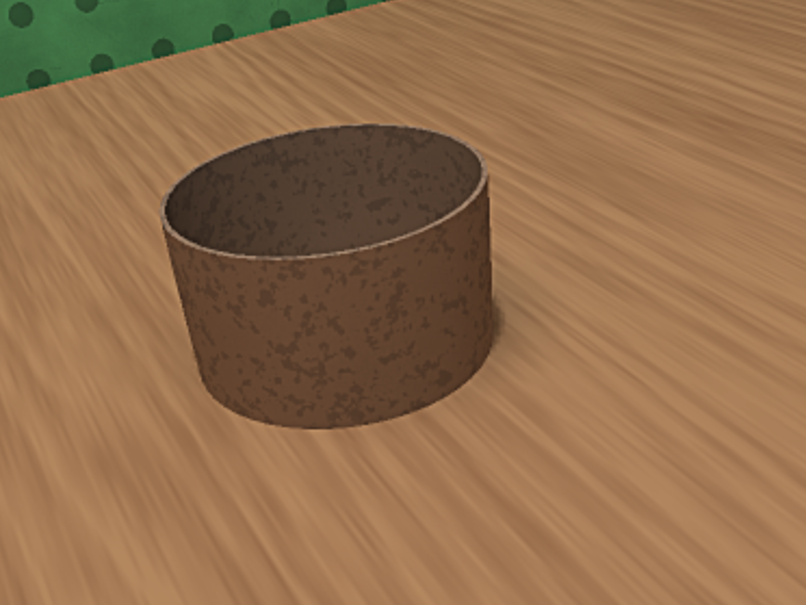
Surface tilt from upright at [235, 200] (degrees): 1°
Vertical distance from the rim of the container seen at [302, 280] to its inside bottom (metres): 0.039 m
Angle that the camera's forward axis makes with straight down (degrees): 61°
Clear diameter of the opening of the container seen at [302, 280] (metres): 0.070 m
